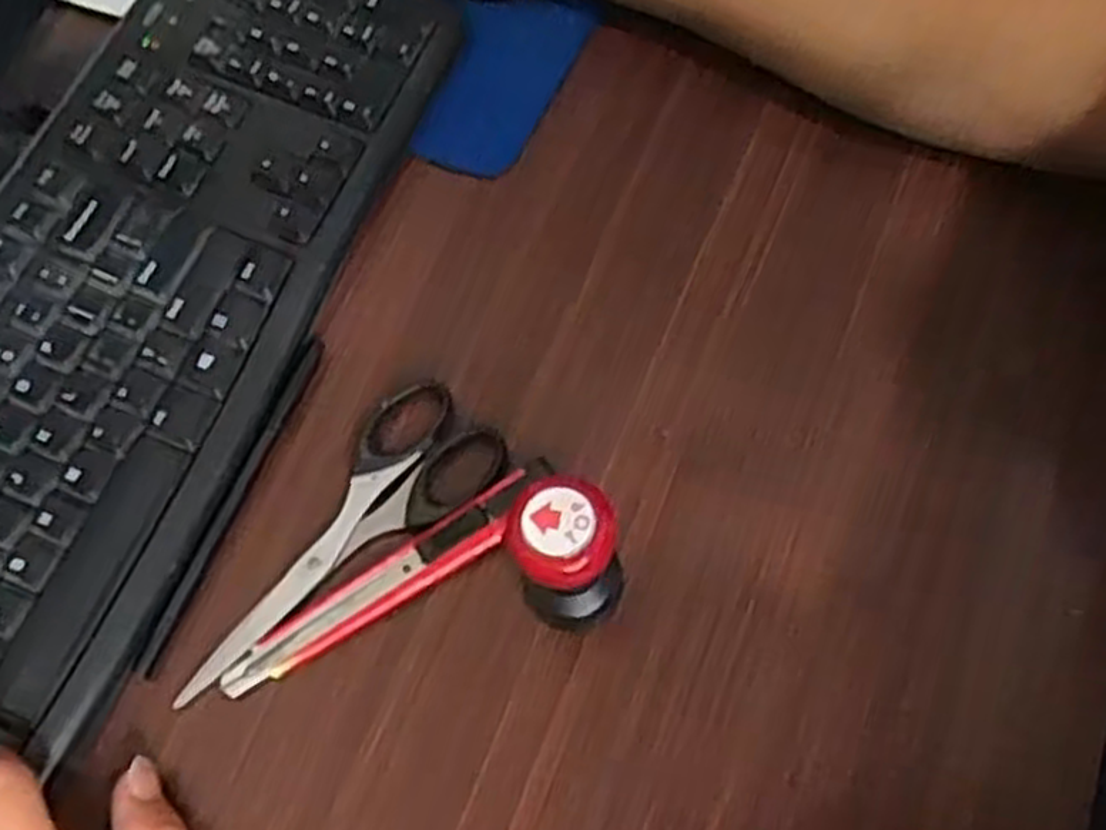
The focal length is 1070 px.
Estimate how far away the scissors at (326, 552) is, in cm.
41.6
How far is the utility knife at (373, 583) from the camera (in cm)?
40.3
